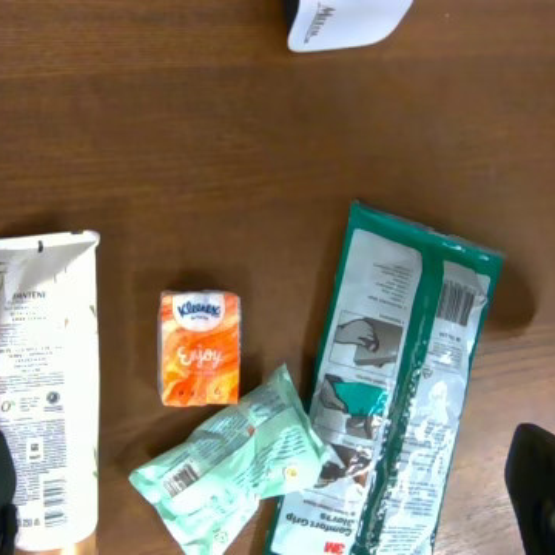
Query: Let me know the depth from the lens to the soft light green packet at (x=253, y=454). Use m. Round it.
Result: about 0.33 m
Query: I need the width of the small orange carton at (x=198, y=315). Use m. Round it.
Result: about 0.05 m
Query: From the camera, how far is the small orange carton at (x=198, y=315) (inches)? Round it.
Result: about 13 in
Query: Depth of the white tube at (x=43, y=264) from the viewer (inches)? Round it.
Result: about 12 in
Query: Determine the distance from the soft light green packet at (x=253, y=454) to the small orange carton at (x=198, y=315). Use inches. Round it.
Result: about 4 in
